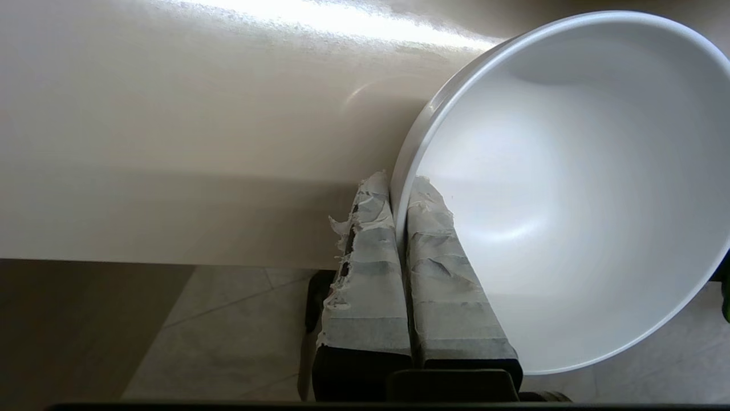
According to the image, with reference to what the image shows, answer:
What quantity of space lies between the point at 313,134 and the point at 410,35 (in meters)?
0.065

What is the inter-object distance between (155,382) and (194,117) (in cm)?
134.4

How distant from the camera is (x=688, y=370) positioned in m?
1.693

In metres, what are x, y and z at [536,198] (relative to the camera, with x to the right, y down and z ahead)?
(0.070, -0.005, 0.152)

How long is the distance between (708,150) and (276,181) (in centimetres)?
16.8

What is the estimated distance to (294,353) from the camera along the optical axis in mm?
1252

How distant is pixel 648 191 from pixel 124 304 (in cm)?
61.9

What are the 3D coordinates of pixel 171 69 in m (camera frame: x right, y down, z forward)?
(-0.083, -0.061, 0.157)

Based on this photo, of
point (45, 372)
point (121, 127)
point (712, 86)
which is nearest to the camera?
point (712, 86)

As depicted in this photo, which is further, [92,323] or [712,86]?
[92,323]

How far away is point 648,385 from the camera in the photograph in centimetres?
166.2

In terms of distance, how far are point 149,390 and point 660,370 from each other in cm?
208.5

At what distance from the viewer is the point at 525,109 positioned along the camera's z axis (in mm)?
133

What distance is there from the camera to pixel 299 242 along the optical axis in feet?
0.622

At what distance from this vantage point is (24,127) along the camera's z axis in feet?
0.497

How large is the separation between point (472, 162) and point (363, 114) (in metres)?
0.063

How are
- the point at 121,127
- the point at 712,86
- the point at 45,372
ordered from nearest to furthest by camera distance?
the point at 712,86 → the point at 121,127 → the point at 45,372

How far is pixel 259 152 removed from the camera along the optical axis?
0.569ft

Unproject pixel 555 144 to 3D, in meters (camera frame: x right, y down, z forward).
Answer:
(0.073, -0.026, 0.143)

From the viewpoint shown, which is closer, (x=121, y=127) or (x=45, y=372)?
(x=121, y=127)

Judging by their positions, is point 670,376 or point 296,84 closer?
point 296,84

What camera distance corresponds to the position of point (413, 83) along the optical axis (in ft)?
0.591

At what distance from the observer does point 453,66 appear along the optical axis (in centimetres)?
18.2
